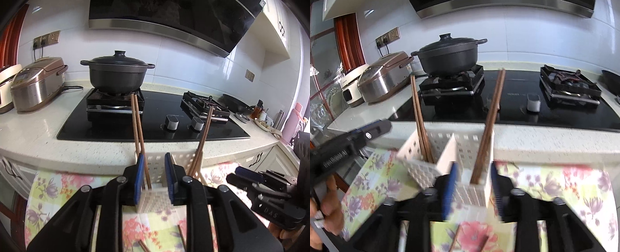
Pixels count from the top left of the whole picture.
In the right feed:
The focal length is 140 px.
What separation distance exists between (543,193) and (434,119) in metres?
0.330

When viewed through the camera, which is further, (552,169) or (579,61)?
(579,61)

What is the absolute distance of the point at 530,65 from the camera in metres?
0.628

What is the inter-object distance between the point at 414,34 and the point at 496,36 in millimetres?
521

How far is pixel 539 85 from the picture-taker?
455 mm

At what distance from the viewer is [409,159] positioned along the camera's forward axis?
230mm

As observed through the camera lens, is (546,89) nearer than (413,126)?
No

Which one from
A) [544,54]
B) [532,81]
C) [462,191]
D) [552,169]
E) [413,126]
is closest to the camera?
[462,191]

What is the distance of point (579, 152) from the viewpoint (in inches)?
7.82

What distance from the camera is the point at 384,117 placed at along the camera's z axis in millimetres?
458

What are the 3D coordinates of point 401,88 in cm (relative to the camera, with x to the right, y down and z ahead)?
(-36.2, -21.6, 70.4)

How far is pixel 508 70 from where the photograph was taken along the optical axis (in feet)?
2.073

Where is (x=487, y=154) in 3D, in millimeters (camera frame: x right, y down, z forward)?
(37, 47, 217)

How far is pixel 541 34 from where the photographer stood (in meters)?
0.517

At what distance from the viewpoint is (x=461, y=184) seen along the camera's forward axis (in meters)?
0.191

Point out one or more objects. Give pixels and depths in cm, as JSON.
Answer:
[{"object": "cloth", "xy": [571, 185], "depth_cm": 23.0}]

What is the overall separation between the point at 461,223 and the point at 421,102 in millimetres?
404

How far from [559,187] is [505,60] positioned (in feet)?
2.214
